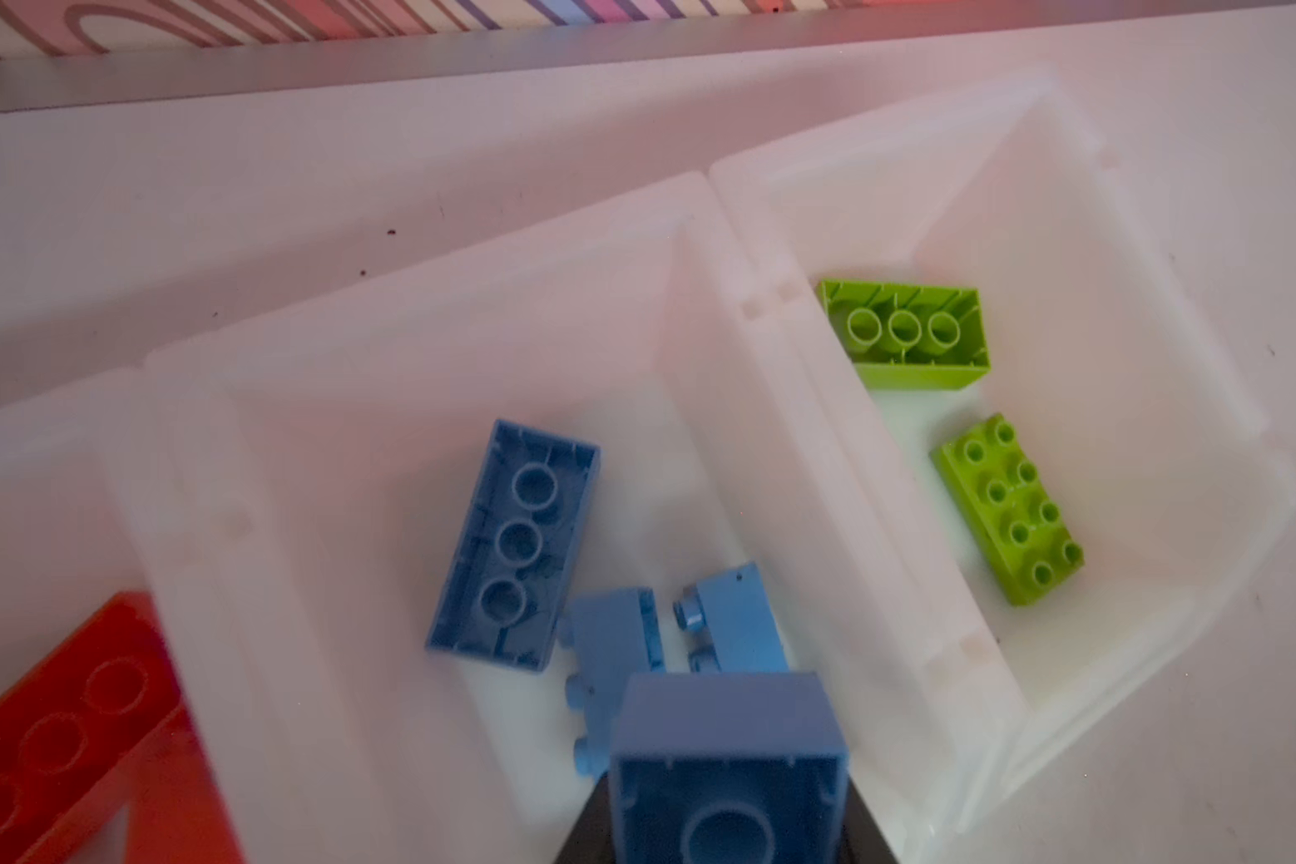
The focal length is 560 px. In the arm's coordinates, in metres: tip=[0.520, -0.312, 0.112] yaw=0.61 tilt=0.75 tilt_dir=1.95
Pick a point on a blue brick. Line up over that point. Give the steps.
Blue brick: pixel (608, 625)
Spot straight below the gripper: (716, 812)
Error right in the picture ~ -0.017 m
Error up in the picture ~ 0.031 m
Picture right, in the arm's axes = (cos(yaw), sin(yaw)) = (cos(0.61), sin(0.61)) = (0.820, 0.573)
Picture up, in the arm's axes = (-sin(yaw), cos(yaw)) = (-0.573, 0.820)
Move = error right * picture right + error up * picture up = -0.017 * (0.820, 0.573) + 0.031 * (-0.573, 0.820) = (-0.032, 0.016) m
New position = tip + move = (0.520, -0.312) + (-0.032, 0.016) = (0.488, -0.296) m
Distance to move = sqrt((-0.032)**2 + 0.016**2) = 0.036 m
Lined up before the move (within 0.02 m)? 0.036 >= 0.02, so no
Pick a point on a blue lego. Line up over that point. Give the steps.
Blue lego: pixel (508, 580)
Spot straight below the gripper: (716, 812)
Error right in the picture ~ -0.046 m
Error up in the picture ~ 0.043 m
Picture right, in the arm's axes = (cos(yaw), sin(yaw)) = (cos(0.61), sin(0.61)) = (0.820, 0.573)
Picture up, in the arm's axes = (-sin(yaw), cos(yaw)) = (-0.573, 0.820)
Move = error right * picture right + error up * picture up = -0.046 * (0.820, 0.573) + 0.043 * (-0.573, 0.820) = (-0.062, 0.009) m
New position = tip + move = (0.520, -0.312) + (-0.062, 0.009) = (0.458, -0.303) m
Distance to move = sqrt((-0.062)**2 + 0.009**2) = 0.063 m
Lined up before the move (within 0.02 m)? 0.063 >= 0.02, so no
